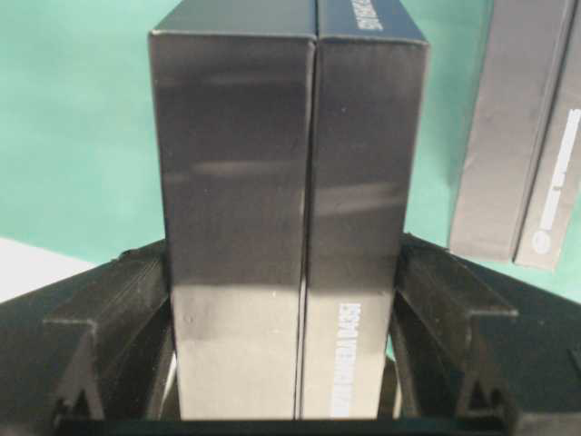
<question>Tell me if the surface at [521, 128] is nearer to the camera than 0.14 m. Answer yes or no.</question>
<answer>no</answer>
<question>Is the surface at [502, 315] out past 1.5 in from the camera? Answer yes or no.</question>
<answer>yes</answer>
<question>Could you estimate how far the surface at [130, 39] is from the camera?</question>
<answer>roughly 392 mm</answer>
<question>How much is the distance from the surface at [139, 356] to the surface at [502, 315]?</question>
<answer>roughly 75 mm</answer>
